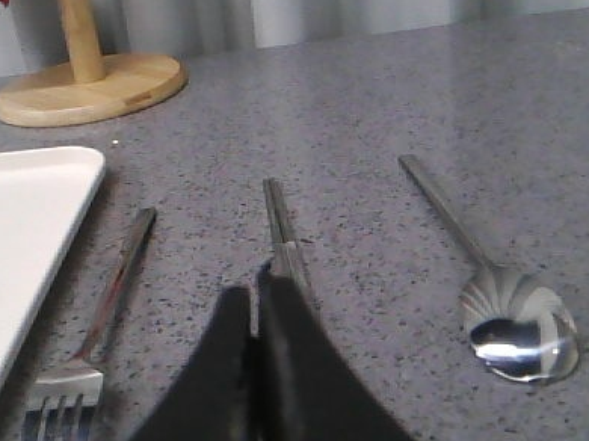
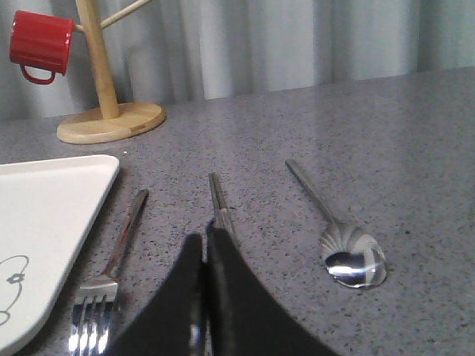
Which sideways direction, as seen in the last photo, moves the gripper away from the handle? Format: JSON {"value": "right"}
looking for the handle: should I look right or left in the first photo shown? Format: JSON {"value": "left"}
